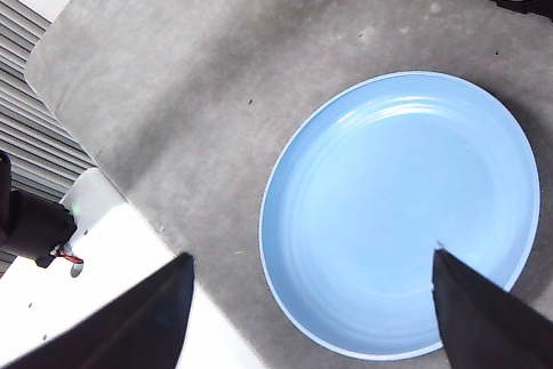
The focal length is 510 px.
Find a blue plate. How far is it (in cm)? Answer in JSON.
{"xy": [414, 162], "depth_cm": 36.6}
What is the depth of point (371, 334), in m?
0.33
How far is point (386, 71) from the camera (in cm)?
42.2
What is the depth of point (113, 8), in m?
0.72
